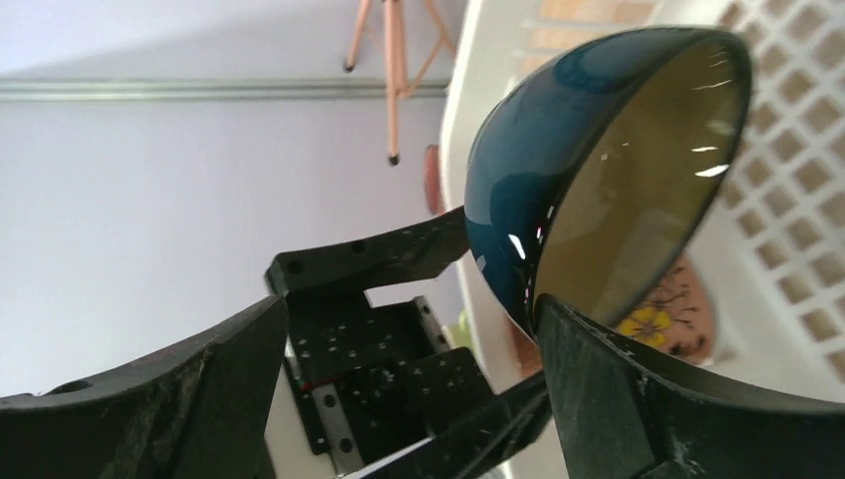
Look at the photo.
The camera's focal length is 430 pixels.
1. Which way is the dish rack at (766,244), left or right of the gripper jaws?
right
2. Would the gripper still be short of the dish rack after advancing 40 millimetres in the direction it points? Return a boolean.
True
